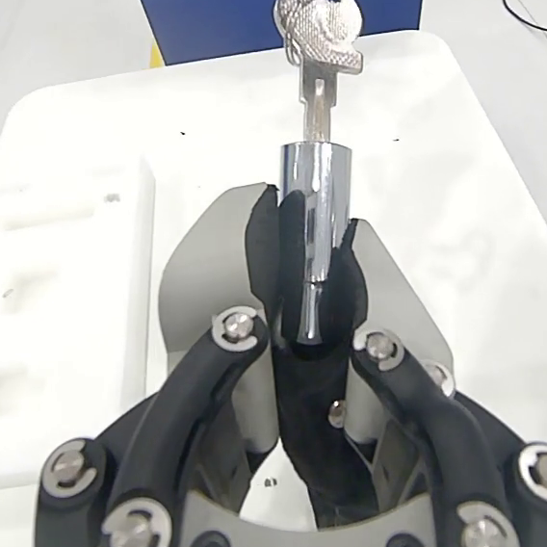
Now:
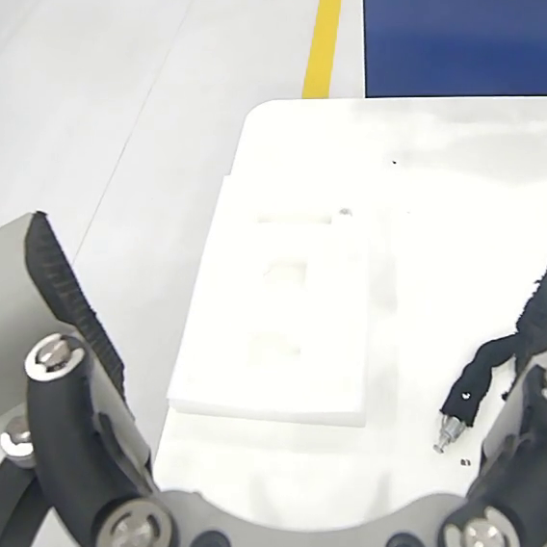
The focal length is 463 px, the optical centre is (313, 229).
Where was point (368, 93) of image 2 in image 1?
[164, 64]
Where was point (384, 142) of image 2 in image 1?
[172, 112]
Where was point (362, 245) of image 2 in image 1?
[129, 233]
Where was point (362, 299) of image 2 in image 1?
[125, 300]
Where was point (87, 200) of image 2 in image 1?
out of view
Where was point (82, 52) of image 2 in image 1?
out of view
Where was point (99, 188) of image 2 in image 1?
out of view
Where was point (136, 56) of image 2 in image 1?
out of view
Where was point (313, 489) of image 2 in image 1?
out of view
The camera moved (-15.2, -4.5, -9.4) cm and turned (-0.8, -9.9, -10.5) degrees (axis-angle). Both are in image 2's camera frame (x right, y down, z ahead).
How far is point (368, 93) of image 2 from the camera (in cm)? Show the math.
Same point in image 1: (164, 64)
Lens distortion: small
Corrected for the turn = (164, 64) rotated by (0.8, 9.9, 10.5) degrees = (279, 46)
Shift in x = 279 − 368 = -89 px
Pixels from centre = 279 − 313 = -34 px
Depth = (focal length × move right − pixels from centre × move ahead) ÷ shift = (463 × (-15.2) − (-34) × (-9.4)) ÷ (-89) = (-7037.6 − 319.6) ÷ (-89) = -7357.2 ÷ (-89) = 82.7 cm
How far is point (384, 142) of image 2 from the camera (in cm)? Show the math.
Same point in image 1: (172, 112)
Lens distortion: small
Corrected for the turn = (172, 112) rotated by (0.8, 9.9, 10.5) degrees = (278, 93)
Shift in x = 278 − 384 = -106 px
Pixels from centre = 278 − 313 = -35 px
Depth = (focal length × move right − pixels from centre × move ahead) ÷ shift = (463 × (-15.2) − (-35) × (-9.4)) ÷ (-106) = (-7037.6 − 329) ÷ (-106) = -7366.6 ÷ (-106) = 69.5 cm
